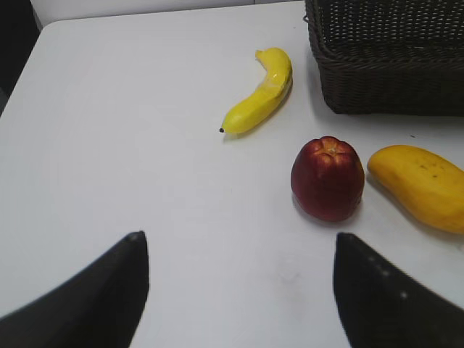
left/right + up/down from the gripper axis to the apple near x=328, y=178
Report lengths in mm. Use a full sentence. In the gripper frame, pointing the fingers straight at the apple near x=328, y=178 calls for a shift of 83mm right and 56mm down.
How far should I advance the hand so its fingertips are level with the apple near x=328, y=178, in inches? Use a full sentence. In the gripper's forward direction, the gap from the tips to the apple near x=328, y=178 measures 7.6in.
